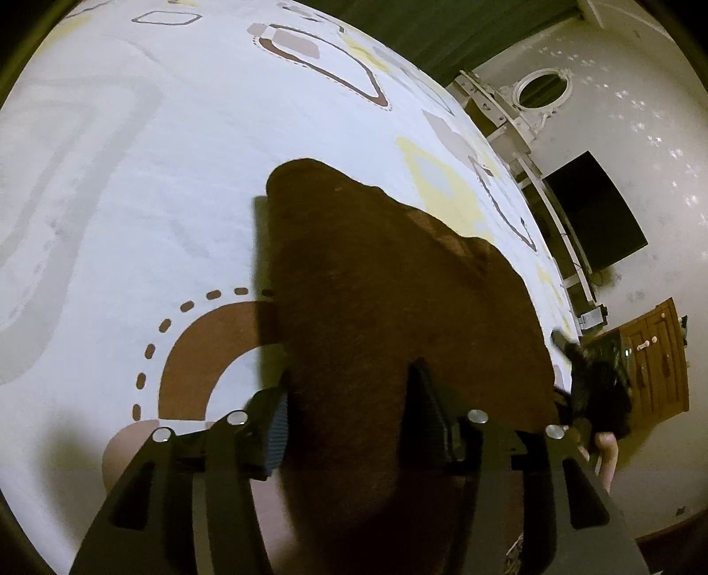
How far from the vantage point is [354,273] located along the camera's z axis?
0.12 metres

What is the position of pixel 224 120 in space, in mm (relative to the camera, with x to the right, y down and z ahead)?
(-93, -123, 144)

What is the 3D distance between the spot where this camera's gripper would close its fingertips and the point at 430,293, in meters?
0.06

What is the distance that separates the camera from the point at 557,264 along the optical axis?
138.1cm

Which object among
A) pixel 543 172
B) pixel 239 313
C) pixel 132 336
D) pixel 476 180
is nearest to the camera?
pixel 132 336

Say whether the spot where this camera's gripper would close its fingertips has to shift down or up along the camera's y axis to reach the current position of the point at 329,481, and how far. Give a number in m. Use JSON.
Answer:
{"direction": "down", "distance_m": 0.037}

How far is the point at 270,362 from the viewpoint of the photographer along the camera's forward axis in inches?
4.18

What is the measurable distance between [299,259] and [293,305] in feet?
0.07

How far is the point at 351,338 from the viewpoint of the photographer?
0.11m

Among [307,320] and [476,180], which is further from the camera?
[476,180]

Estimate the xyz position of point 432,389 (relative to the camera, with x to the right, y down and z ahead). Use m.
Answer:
(0.029, 0.036, 0.096)

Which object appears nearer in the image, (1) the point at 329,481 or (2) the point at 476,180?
(1) the point at 329,481

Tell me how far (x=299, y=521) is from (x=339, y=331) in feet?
0.28

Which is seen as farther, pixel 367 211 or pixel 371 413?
pixel 367 211

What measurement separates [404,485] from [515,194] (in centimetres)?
92.2

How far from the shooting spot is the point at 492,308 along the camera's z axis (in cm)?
17.2

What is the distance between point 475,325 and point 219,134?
207 mm

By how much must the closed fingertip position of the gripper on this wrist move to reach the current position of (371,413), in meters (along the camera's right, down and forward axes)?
(0.006, 0.011, -0.034)

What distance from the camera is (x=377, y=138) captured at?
0.27m

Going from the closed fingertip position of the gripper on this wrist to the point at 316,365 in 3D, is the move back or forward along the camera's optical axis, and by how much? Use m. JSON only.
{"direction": "back", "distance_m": 0.029}

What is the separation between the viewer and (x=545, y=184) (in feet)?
4.99

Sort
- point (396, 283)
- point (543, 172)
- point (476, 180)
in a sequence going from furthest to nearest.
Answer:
point (543, 172)
point (476, 180)
point (396, 283)

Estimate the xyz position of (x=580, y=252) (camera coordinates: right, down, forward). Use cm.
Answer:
(142.1, -27.0, 126.5)

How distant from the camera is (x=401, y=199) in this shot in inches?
9.18

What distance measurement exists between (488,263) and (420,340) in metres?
0.11

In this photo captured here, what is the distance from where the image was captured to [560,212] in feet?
4.57

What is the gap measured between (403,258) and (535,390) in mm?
137
